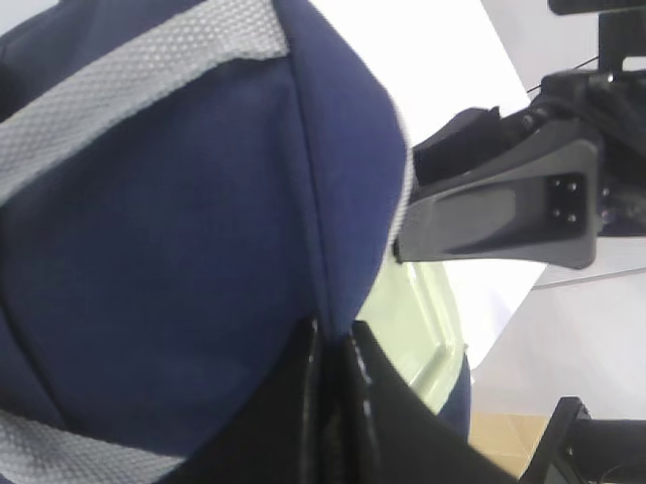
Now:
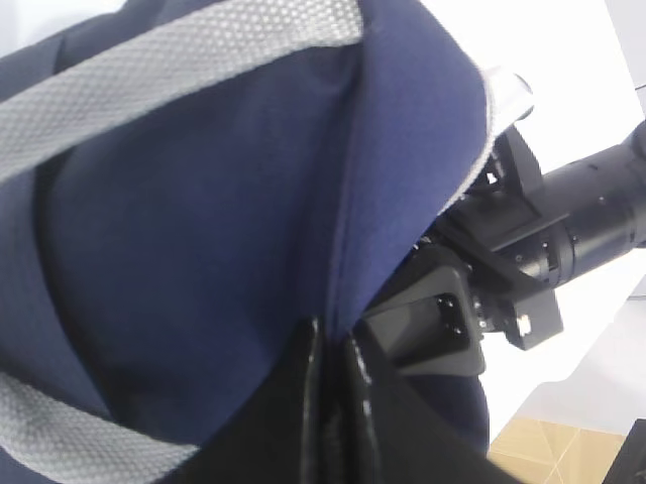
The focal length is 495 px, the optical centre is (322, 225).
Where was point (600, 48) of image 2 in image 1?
[483, 60]
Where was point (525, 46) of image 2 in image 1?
[406, 66]
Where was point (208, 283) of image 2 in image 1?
out of view
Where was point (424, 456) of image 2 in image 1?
on the gripper
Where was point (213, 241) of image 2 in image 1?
out of view
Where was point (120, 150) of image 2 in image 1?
out of view
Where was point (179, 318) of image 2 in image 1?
out of view
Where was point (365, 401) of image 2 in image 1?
on the gripper
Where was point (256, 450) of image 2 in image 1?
on the gripper
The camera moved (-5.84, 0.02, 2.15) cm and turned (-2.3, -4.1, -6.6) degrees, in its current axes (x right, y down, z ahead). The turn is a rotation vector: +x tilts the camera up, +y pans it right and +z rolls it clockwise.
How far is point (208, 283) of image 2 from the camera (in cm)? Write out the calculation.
In image 1: out of view, so can't triangulate
Depth ≈ 12.4 cm
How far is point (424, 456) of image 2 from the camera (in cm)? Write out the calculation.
In image 1: it moves with the camera, so can't triangulate
Depth ≈ 6.6 cm
